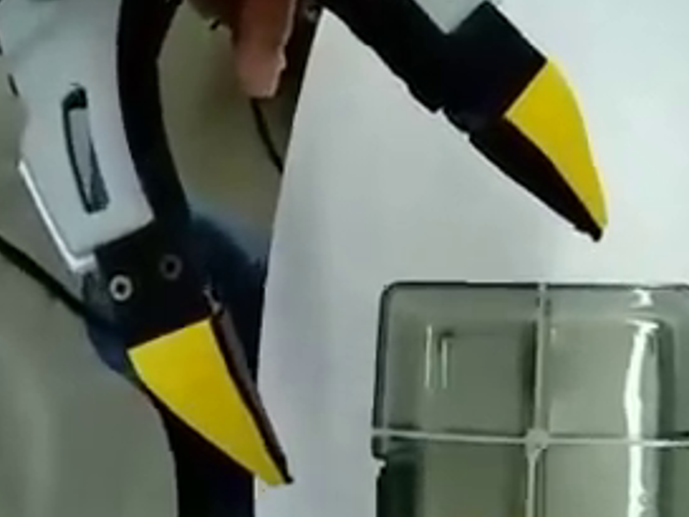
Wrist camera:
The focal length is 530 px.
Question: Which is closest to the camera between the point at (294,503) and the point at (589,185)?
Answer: point at (589,185)

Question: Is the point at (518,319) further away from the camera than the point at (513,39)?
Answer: yes

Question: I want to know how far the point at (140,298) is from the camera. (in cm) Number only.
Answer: 10.5

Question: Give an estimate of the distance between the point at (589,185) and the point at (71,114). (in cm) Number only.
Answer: 12.5

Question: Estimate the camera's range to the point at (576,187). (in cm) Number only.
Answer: 12.5

